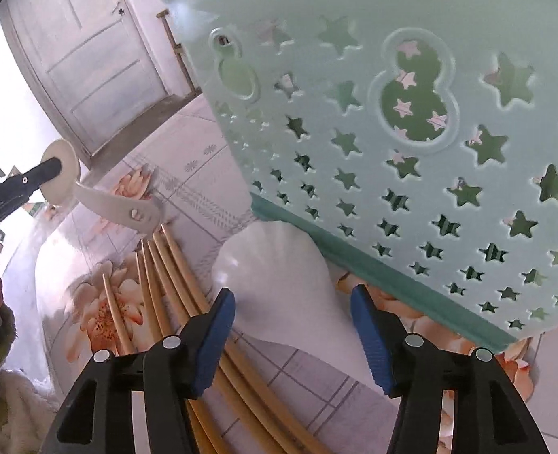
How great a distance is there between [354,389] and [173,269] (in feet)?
0.482

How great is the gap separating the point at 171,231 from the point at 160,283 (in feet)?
0.154

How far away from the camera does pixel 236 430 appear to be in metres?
0.108

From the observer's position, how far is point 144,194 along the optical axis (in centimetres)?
23.9

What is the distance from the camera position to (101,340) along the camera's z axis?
15.5cm

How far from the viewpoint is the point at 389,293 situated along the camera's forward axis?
0.414 feet

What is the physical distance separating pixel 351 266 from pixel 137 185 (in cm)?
24.6

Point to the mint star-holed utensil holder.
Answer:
[409,128]

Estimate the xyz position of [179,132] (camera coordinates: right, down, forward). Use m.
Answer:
(-0.132, -0.124, 0.294)

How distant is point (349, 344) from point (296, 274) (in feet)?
0.146

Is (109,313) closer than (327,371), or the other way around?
(327,371)

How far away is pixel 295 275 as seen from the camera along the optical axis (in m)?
0.125

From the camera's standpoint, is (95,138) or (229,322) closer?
(229,322)

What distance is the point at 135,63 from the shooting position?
1.322 metres

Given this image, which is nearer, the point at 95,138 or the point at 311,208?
the point at 311,208

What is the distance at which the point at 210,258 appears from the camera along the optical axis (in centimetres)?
17.6

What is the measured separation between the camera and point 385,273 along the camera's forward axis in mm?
116

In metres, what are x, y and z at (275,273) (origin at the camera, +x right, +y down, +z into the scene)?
(-0.002, 0.024, 0.126)
